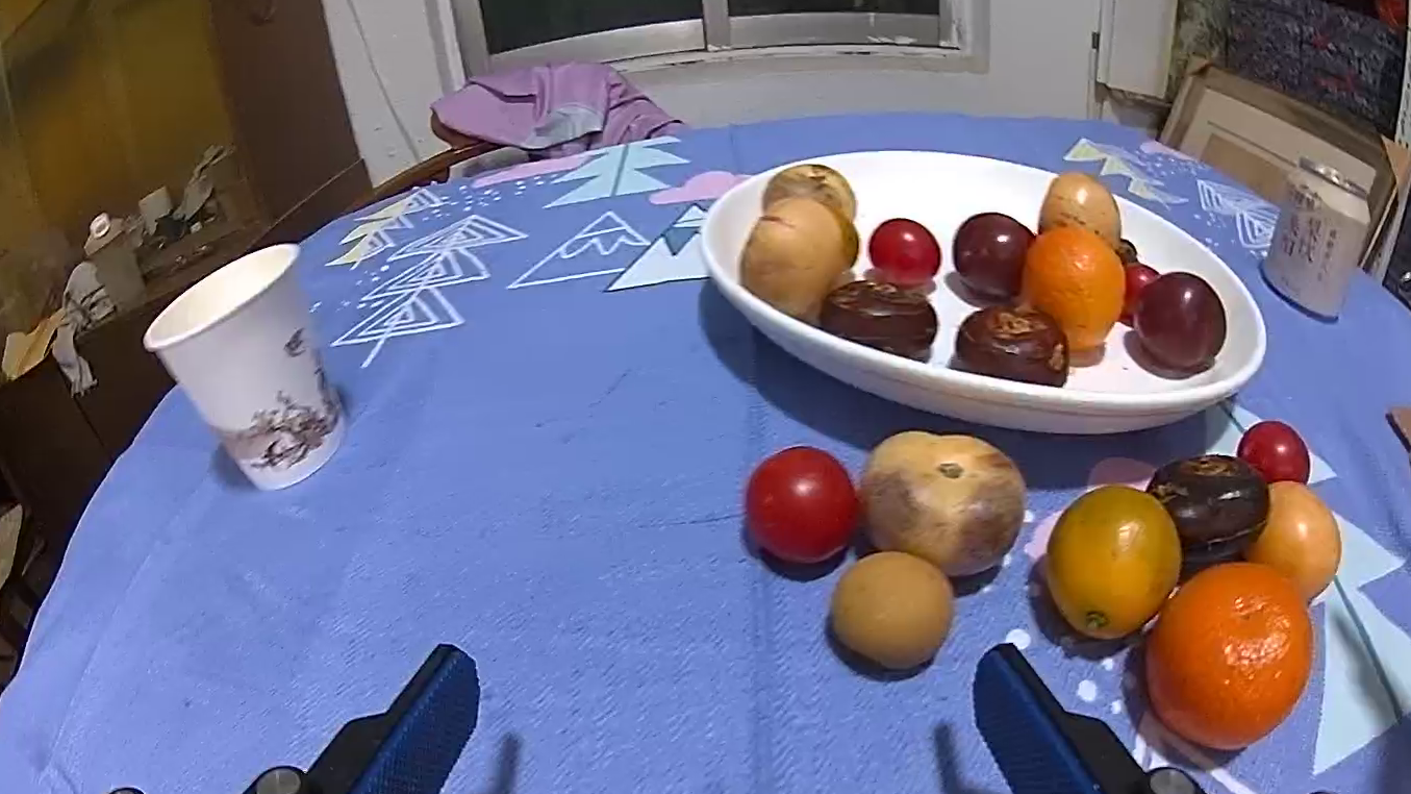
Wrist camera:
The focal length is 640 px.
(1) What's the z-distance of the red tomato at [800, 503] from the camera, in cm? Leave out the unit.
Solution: 16.0
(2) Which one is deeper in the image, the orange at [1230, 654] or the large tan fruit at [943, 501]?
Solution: large tan fruit
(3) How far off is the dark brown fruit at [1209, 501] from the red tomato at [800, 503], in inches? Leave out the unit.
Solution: 4.6
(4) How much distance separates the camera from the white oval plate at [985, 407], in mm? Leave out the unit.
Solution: 174
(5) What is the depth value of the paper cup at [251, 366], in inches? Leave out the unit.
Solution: 7.3
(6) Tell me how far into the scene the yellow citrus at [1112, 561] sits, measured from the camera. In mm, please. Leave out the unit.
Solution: 129
